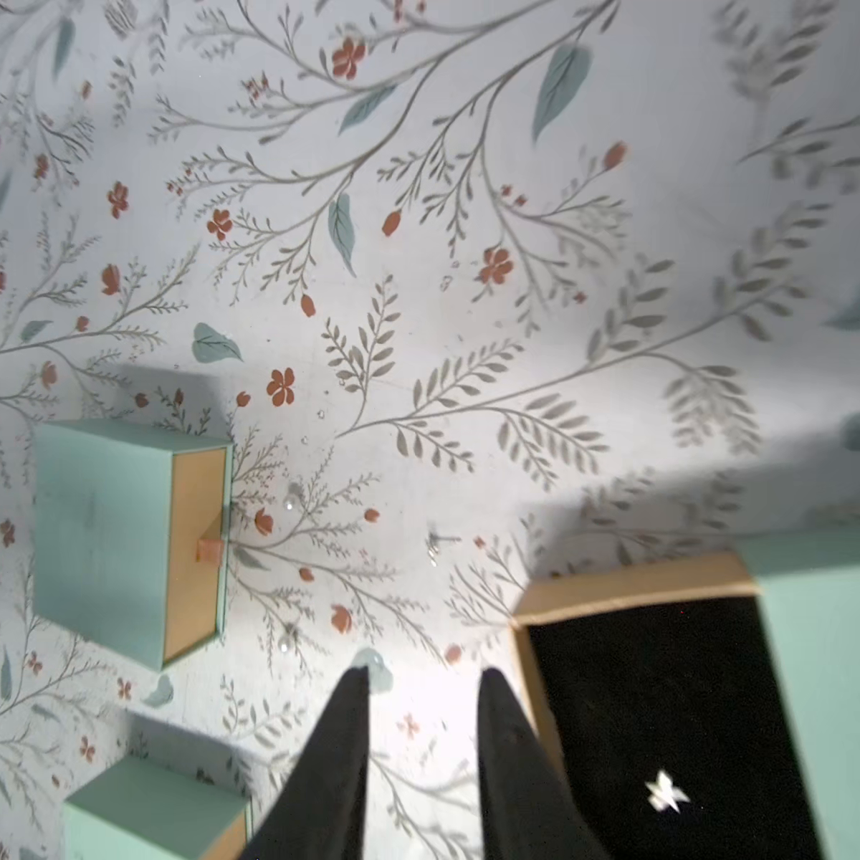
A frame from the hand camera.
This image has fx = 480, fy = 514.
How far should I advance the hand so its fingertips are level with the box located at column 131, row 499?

~0.106 meters

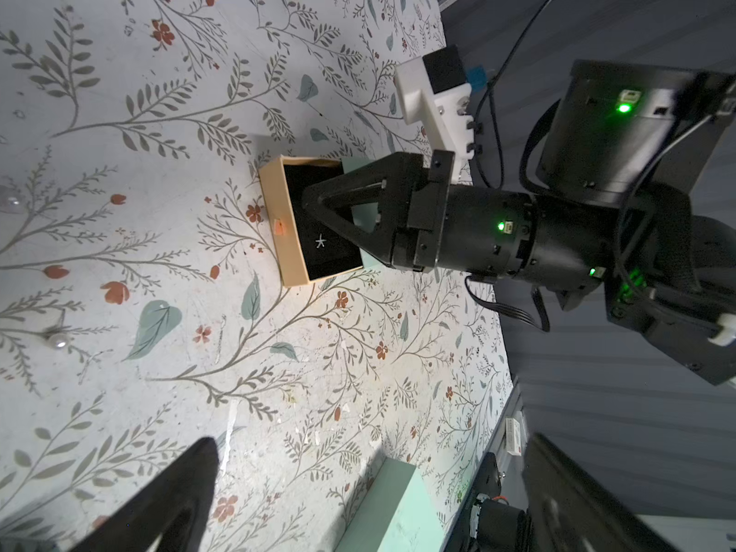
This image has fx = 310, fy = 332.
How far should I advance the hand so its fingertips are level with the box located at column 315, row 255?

~0.156 meters

